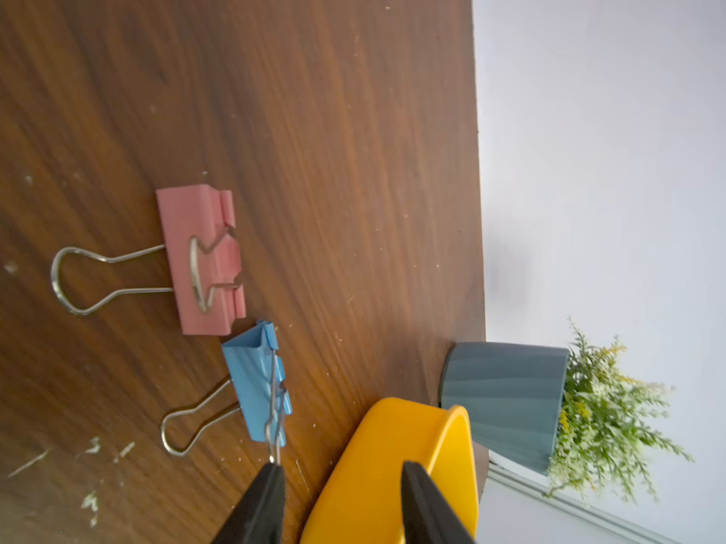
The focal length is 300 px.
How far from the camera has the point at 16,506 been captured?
0.079 meters

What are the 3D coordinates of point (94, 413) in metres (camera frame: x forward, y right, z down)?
(0.095, -0.093, 0.045)

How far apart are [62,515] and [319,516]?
0.435 feet

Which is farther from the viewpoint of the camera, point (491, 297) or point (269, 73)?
point (491, 297)

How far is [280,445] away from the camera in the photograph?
0.144 m

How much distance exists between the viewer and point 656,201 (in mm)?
392

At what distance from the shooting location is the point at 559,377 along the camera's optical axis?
0.317 meters

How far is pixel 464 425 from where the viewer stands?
245mm

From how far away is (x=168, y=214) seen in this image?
0.106 metres

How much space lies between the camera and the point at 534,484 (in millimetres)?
736

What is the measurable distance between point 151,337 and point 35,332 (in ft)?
0.106

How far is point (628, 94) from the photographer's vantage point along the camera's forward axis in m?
0.359

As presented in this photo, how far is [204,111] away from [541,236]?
0.474m

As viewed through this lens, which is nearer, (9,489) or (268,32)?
(9,489)

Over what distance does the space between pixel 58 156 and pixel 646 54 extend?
47.5cm

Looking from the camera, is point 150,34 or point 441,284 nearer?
point 150,34

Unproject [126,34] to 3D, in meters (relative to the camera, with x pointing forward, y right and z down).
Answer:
(0.100, -0.078, -0.073)

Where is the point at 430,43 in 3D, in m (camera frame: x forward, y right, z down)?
(0.294, 0.059, -0.190)

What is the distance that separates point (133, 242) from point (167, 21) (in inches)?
2.97

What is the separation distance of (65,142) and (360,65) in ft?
0.567

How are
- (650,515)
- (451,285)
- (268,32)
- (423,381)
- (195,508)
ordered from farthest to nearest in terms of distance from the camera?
(650,515)
(451,285)
(423,381)
(268,32)
(195,508)

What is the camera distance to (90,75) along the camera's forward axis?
92 mm

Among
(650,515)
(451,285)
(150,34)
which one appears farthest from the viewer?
(650,515)
